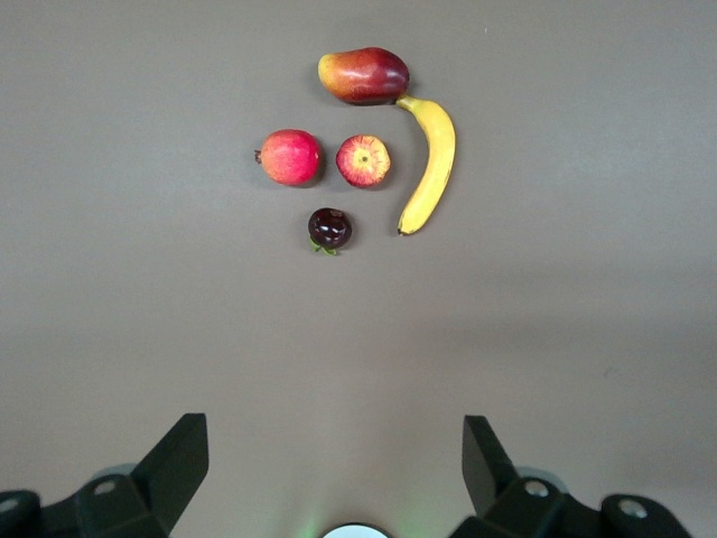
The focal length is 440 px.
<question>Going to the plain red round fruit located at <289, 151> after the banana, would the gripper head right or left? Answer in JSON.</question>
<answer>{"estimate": "left"}</answer>
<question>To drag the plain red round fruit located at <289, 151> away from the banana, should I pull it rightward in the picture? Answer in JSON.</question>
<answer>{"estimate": "no"}</answer>
